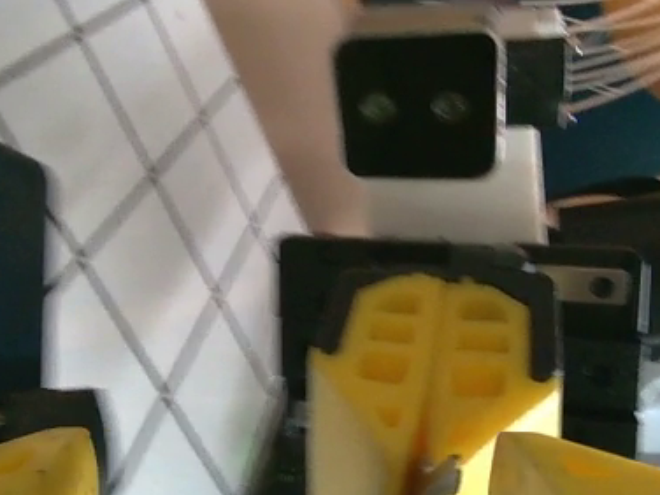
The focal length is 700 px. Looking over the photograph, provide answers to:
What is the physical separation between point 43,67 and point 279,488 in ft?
1.042

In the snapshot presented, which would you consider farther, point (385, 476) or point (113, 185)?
point (113, 185)

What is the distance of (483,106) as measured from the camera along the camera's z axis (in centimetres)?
17.3

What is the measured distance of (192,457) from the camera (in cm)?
42.3

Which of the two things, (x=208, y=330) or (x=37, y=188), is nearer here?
(x=37, y=188)

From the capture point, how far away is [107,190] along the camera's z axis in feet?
1.317

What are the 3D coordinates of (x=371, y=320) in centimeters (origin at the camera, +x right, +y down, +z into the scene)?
(0.9, 1.6, 15.9)

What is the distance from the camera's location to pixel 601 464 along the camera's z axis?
8.3 cm

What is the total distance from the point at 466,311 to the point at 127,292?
0.278 meters

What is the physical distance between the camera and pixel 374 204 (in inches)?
8.22

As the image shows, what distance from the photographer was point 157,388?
406 millimetres

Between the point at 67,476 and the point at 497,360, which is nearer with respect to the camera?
the point at 67,476

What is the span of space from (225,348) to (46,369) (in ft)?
1.077

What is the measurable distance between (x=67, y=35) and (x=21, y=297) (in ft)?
0.940

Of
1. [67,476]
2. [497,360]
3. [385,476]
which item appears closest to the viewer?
[67,476]

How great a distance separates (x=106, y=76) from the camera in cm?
42.4

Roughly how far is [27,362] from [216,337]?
0.326m

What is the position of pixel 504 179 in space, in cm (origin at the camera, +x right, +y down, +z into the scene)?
(4.8, -1.9, 19.7)

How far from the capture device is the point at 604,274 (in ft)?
0.631

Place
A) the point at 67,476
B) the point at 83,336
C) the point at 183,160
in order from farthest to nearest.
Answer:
1. the point at 183,160
2. the point at 83,336
3. the point at 67,476

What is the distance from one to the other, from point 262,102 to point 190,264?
10.29 inches

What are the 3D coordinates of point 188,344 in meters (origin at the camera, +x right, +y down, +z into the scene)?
(-0.091, 0.062, 0.446)

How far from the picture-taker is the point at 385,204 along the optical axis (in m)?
0.207
